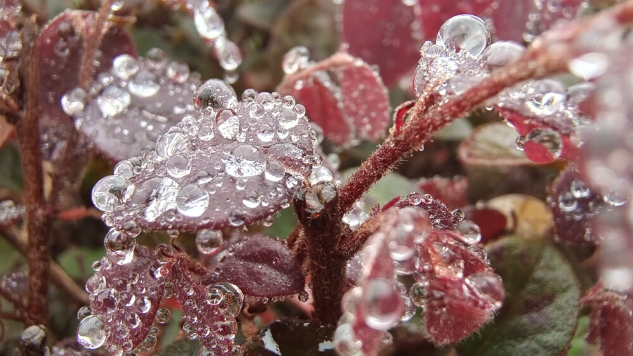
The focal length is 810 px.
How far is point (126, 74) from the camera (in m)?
0.102
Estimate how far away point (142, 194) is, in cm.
7.2
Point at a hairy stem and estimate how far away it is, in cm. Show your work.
Pixel: (35, 179)
Edge pixels: (27, 23), (40, 321)
Apparent span = sqrt((40 - 27)**2 + (321 - 23)**2) = 298 px
True span ~ 3.6 cm
Depth = focal length * true span / apparent span = 810 * 3.6 / 298 = 9.8 cm
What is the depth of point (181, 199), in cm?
7.1
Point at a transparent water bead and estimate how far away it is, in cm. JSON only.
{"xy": [464, 34], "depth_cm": 8.2}
